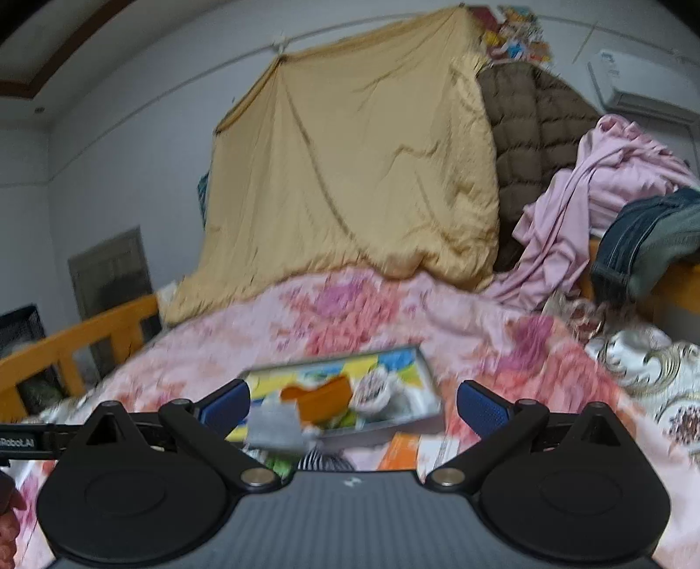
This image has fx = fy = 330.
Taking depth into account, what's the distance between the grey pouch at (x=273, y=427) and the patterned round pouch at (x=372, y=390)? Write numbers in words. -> Five inches
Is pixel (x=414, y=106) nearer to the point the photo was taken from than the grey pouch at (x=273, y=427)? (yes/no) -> No
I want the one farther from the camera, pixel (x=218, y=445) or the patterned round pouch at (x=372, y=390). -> The patterned round pouch at (x=372, y=390)
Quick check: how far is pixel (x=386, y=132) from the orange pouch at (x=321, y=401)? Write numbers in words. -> Forty-one inches
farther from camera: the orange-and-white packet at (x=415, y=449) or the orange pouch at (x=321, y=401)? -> The orange pouch
